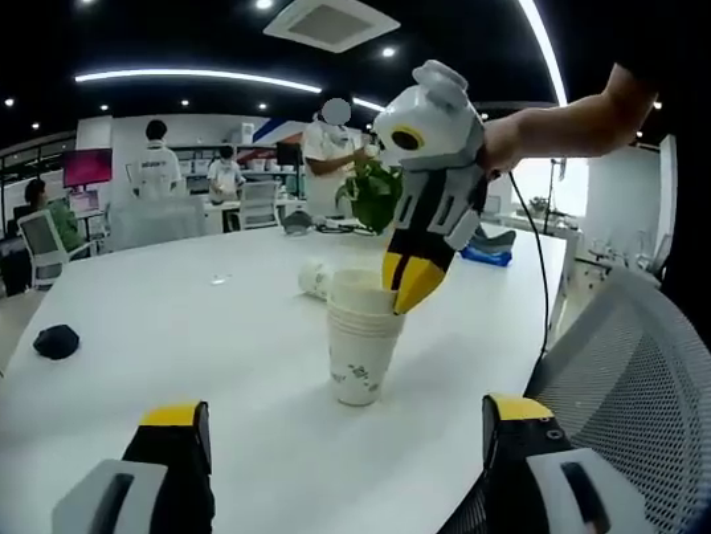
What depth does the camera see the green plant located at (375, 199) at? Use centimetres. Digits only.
86.7
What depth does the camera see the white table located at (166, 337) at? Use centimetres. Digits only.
33.9
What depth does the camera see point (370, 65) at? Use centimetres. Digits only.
342.0
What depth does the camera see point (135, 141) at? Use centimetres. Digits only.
333.2
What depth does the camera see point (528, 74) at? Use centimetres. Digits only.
281.9
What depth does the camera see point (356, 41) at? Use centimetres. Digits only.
214.1
